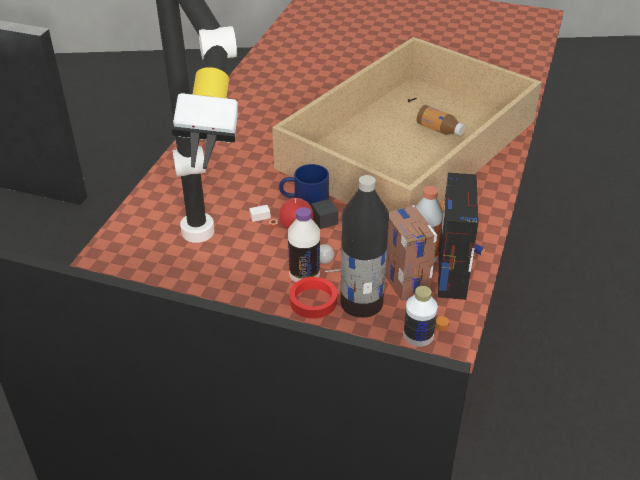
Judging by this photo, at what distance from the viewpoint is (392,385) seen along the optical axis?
4.186 ft

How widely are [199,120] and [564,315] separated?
5.632 feet

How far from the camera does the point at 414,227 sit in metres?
1.639

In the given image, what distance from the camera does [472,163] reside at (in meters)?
2.010

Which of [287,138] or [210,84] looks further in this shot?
[287,138]

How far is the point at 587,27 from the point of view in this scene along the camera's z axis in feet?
13.801

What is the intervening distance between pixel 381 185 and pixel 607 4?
2.824 meters

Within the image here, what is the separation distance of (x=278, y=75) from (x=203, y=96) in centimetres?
100.8

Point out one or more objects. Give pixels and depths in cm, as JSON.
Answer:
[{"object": "mug", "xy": [308, 183], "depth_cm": 197.5}, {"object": "bottle", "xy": [364, 251], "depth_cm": 156.0}]

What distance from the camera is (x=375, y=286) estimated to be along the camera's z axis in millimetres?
1627

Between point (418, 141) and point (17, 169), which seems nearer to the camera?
point (418, 141)

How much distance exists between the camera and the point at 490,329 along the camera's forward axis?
2.688 metres

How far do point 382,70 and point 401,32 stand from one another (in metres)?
0.424

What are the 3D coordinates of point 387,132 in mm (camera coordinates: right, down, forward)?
(177, -282, 2185)

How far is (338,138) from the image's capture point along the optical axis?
2.164 metres

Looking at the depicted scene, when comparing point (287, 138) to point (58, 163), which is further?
point (58, 163)

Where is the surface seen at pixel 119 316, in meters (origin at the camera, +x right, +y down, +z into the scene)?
(-0.336, 0.128, 1.392)

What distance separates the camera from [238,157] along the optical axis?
82.82 inches
